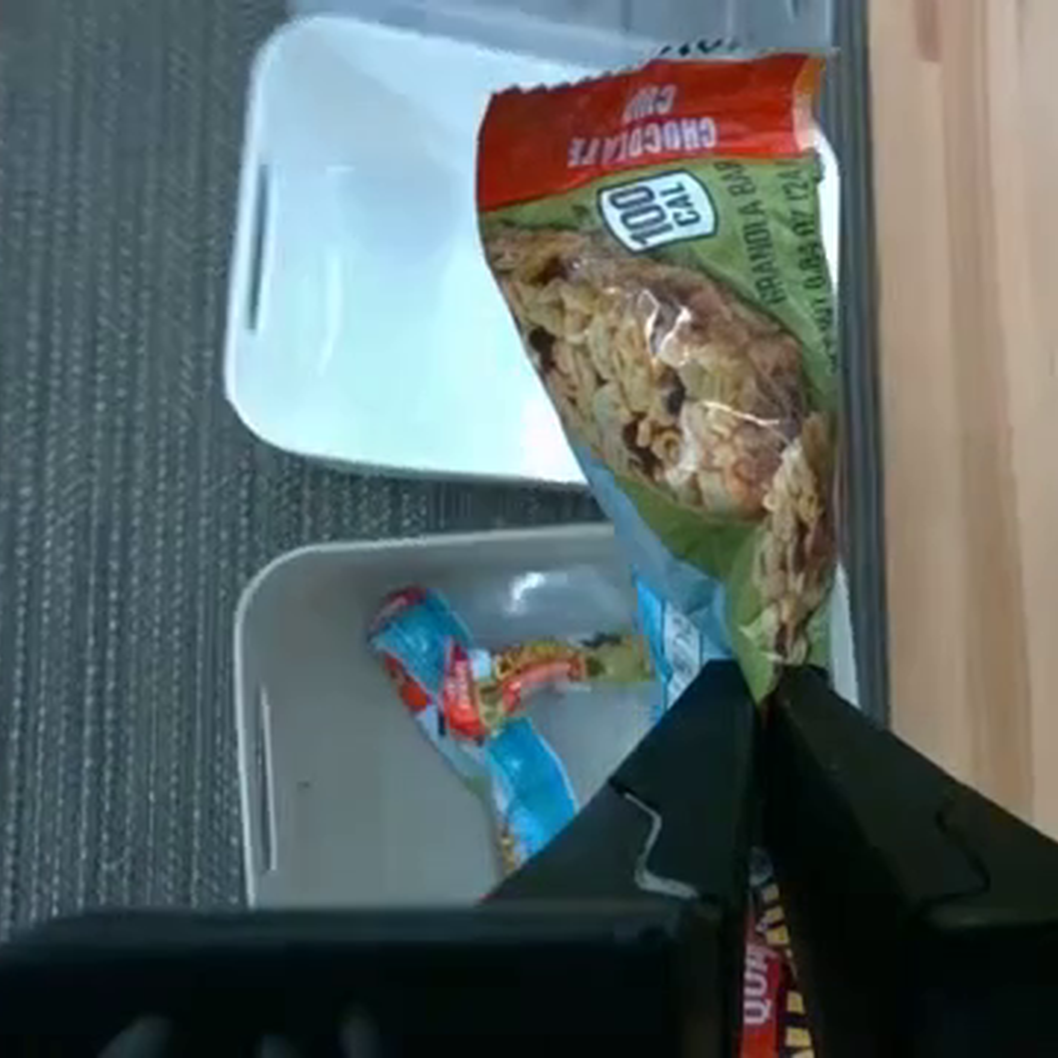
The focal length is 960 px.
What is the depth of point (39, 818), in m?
0.324
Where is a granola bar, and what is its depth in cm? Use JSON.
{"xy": [686, 354], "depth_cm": 9.2}
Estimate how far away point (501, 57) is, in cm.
31.2
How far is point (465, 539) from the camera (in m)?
0.294
